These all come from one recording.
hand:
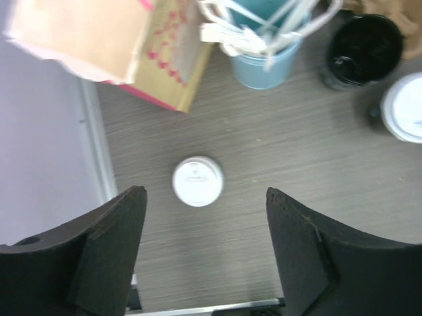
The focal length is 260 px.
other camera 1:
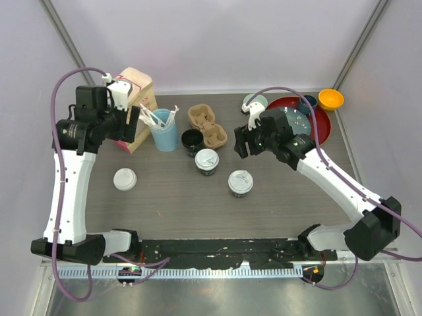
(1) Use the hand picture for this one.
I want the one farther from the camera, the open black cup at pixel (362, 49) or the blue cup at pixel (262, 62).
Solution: open black cup
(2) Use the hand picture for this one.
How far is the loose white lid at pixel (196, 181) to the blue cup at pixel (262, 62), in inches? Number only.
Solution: 9.0
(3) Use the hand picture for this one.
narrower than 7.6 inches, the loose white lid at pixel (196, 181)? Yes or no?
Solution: yes
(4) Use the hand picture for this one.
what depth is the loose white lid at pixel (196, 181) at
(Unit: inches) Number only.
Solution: 17.9
